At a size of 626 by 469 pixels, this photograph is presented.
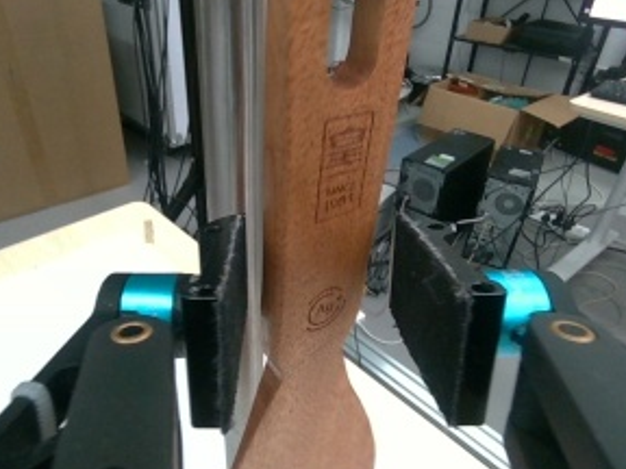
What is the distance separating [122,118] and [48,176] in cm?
62.5

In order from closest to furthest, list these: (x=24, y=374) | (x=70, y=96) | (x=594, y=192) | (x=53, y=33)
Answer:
(x=24, y=374), (x=53, y=33), (x=70, y=96), (x=594, y=192)

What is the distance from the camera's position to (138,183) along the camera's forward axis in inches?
81.95

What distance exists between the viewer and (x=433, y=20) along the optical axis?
3.134 m

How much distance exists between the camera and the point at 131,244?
0.651 metres

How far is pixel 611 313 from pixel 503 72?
5.660ft

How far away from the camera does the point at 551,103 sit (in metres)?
2.369

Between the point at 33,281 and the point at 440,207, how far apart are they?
132.0cm

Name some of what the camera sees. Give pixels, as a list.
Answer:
- utensil [333, 194]
- pole [231, 96]

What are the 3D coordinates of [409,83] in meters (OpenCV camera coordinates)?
(0.607, -0.963, 3.073)

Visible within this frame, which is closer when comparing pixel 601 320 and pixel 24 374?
pixel 24 374

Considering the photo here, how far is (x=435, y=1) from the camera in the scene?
10.135 ft

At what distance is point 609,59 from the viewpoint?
239.8 centimetres

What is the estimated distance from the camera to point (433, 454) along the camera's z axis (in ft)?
1.394

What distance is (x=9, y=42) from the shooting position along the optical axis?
1550 millimetres

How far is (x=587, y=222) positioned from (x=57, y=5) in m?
2.182

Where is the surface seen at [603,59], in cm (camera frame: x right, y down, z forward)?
(140.3, -85.2, 242.0)

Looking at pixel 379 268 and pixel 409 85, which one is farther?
pixel 409 85
